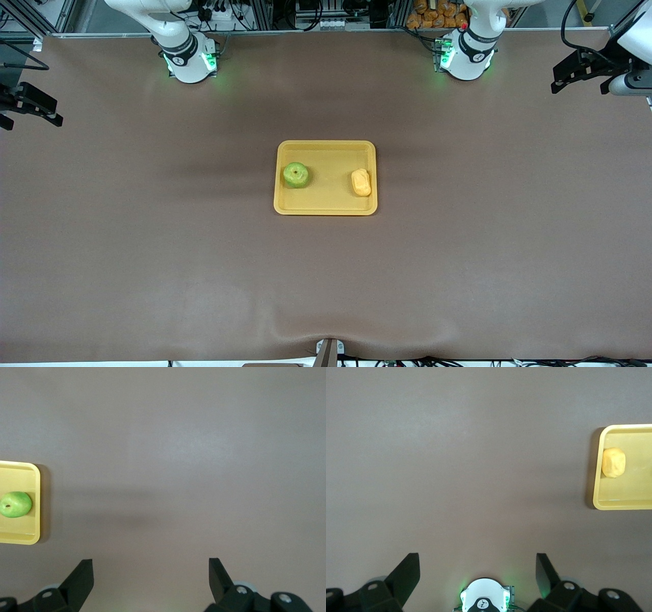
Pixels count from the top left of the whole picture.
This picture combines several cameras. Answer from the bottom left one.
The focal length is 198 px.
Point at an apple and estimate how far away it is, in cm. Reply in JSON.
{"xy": [15, 504], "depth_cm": 57.3}
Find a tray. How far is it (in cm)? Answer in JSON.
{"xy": [36, 505], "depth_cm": 61.2}
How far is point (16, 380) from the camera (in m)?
0.596
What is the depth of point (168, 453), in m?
0.625
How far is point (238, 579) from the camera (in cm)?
67.8
